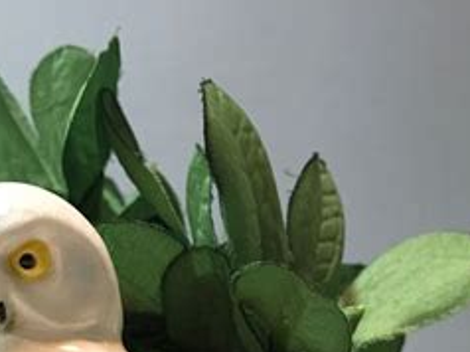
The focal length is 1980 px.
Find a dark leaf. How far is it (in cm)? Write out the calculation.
Position in the image: (243, 180)
Opposite edges: (212, 82), (267, 260)
Size in pixels = sqrt((267 - 212)^2 + (260 - 82)^2) = 186 px
True size: about 3.5 cm
Depth = focal length * true size / size in pixels = 1980 * 3.5 / 186 = 37.3 cm
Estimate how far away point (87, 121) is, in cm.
39.4
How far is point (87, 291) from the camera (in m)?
0.34
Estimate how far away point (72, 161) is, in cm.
40.0
